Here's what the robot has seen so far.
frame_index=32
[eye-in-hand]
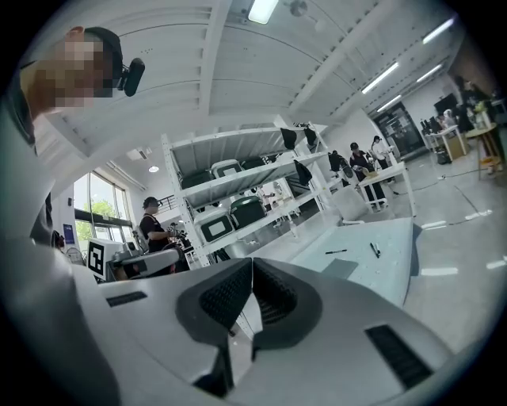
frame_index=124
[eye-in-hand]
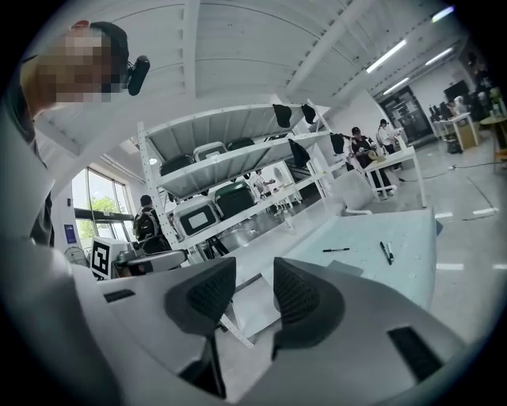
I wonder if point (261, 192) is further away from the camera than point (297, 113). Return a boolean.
True

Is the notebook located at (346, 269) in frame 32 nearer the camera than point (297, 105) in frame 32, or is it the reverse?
notebook located at (346, 269) in frame 32

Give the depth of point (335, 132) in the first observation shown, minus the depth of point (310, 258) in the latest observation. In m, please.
3.49

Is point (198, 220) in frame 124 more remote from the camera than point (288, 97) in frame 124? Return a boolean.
False

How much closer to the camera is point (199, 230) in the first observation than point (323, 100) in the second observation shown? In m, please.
1.69

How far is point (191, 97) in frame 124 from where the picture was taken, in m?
1.27

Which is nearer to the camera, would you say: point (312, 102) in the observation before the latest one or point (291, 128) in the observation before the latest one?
point (291, 128) in the observation before the latest one

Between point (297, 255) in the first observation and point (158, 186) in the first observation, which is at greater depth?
point (158, 186) in the first observation

